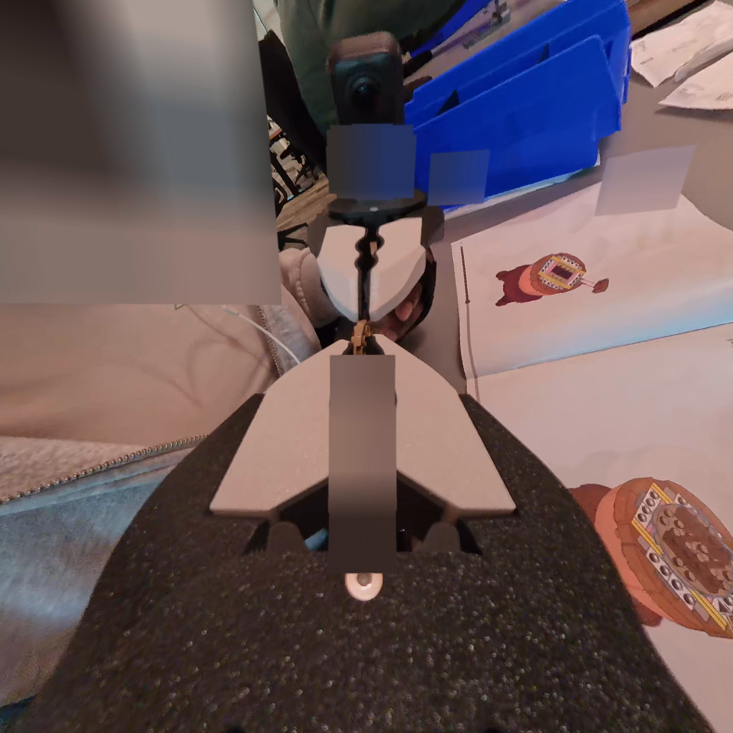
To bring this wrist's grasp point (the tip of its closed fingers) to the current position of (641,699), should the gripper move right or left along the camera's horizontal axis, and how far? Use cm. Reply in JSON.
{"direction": "right", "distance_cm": 3.6}

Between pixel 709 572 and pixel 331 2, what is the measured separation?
0.903 metres

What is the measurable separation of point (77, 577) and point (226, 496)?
0.155 meters

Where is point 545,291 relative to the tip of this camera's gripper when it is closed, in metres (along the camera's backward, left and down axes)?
(-0.104, -0.145, -0.050)

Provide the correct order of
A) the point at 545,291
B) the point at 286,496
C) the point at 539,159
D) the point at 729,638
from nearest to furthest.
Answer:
the point at 286,496 → the point at 729,638 → the point at 545,291 → the point at 539,159

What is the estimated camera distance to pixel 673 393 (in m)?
0.168

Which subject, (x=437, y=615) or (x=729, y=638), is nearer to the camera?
(x=437, y=615)

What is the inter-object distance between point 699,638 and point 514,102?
383 mm

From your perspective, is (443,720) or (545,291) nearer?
(443,720)

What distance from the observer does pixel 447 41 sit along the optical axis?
98.7 cm

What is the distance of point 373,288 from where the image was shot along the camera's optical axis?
151 millimetres

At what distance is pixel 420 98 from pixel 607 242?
0.397m

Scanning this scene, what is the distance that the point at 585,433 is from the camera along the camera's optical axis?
17.8cm

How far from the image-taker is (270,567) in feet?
0.166

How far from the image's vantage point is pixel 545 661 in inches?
1.62

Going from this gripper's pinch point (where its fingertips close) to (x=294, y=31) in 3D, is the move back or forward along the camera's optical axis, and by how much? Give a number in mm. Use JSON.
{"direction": "forward", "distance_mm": 518}

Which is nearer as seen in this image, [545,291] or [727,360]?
[727,360]

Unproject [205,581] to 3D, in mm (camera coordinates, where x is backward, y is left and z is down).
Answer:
(-49, 26, 34)

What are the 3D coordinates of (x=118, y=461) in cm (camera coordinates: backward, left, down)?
(-14.3, 11.5, 4.4)

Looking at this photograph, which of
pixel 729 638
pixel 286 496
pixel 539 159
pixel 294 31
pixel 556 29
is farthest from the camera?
pixel 294 31

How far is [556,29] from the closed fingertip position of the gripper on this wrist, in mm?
503

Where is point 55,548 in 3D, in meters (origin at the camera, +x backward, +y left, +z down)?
(-0.140, 0.142, 0.083)

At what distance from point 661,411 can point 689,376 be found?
0.027 m

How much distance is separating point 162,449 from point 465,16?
59.51 inches

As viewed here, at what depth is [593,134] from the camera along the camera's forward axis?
0.282 m

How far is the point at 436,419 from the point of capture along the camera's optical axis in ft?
0.279

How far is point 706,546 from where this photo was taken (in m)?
0.131
